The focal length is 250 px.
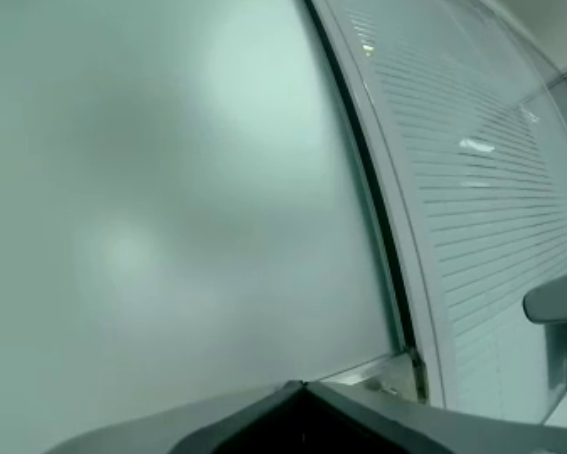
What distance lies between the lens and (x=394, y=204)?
294 millimetres

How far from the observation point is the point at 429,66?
1.537 ft

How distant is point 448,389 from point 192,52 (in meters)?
0.556

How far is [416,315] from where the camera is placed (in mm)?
257

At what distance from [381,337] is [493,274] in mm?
266

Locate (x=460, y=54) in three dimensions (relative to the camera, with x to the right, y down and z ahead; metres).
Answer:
(0.477, -0.499, 0.559)

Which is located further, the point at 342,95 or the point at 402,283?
the point at 342,95

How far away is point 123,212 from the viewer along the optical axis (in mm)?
234

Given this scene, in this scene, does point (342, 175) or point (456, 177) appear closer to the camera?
point (342, 175)

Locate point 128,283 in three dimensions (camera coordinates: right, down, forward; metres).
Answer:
(-0.147, 0.050, 0.216)

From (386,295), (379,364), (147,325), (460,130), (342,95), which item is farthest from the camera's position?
(460,130)

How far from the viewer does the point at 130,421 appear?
17.5 centimetres

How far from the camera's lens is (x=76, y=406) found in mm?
164

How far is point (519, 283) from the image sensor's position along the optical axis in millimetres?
373

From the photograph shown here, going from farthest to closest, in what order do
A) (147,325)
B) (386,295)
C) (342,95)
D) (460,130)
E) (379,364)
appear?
1. (460,130)
2. (342,95)
3. (386,295)
4. (379,364)
5. (147,325)

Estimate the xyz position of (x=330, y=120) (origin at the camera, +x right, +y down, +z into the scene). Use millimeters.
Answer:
(64, -151, 345)

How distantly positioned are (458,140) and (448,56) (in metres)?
0.307

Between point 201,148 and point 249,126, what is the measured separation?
0.218ft

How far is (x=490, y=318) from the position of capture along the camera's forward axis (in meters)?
0.325

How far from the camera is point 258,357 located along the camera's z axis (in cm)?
22.8

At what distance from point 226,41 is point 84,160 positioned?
260 mm

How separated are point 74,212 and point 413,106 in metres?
0.504

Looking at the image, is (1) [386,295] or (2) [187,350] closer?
(2) [187,350]
